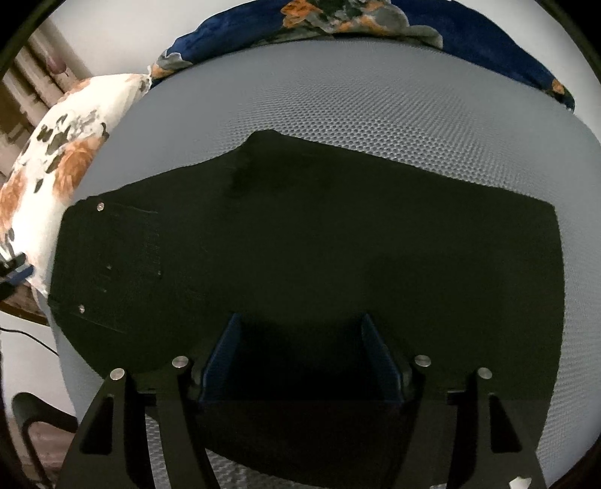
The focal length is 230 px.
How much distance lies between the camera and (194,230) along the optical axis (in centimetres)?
16.0

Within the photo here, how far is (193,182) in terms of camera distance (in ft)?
0.59

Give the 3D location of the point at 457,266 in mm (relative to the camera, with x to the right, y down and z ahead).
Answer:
(93, 7, 114)

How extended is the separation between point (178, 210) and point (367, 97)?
0.712ft

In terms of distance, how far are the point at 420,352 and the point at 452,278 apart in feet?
0.15

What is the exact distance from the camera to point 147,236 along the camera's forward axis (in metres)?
0.17

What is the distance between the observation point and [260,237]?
0.475 ft

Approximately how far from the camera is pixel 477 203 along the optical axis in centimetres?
12.7

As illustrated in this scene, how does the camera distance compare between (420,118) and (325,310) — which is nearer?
(325,310)

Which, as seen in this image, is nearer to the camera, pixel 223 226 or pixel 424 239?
pixel 424 239

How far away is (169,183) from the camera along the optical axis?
187mm

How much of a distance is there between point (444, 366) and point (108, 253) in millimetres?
271

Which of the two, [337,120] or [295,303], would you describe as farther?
[337,120]

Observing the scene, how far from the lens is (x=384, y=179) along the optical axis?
14.7 cm

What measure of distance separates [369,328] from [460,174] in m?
0.15

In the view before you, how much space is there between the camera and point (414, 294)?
0.375 ft

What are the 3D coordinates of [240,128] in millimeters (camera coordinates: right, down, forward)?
(-63, -136, 215)
